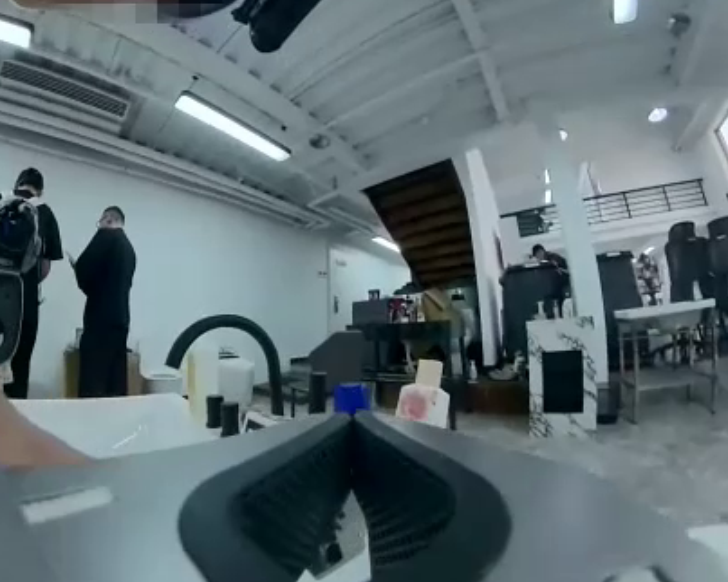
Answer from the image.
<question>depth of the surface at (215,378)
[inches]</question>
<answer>27.6 in.</answer>
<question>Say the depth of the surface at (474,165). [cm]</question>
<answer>318.2 cm.</answer>
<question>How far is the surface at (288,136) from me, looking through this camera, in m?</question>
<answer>2.720 m.</answer>
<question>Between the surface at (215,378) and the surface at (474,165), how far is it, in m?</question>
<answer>3.612 m.</answer>
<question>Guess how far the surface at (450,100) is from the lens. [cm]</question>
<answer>230.0 cm.</answer>
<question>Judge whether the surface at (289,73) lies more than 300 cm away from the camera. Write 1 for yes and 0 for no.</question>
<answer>0</answer>
